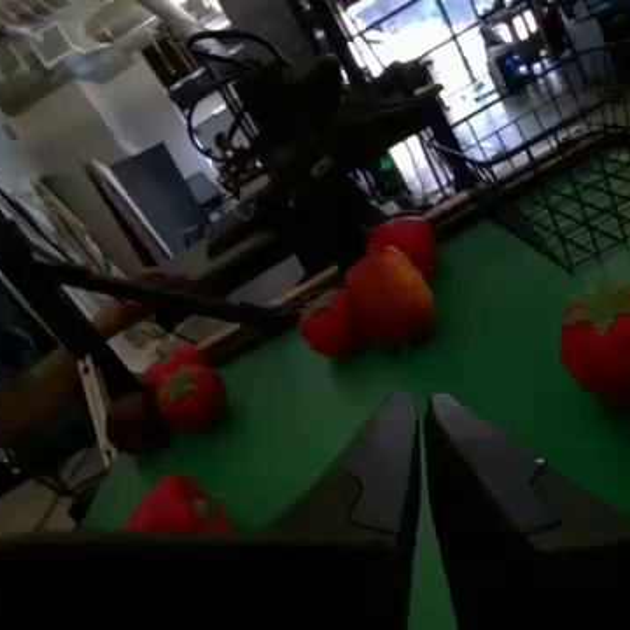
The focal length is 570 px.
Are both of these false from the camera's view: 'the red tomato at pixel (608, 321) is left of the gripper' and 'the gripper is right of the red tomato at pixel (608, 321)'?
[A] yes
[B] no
[A]
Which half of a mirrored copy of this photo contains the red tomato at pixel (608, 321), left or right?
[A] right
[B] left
[B]
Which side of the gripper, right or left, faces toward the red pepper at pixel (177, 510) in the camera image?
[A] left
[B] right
[A]
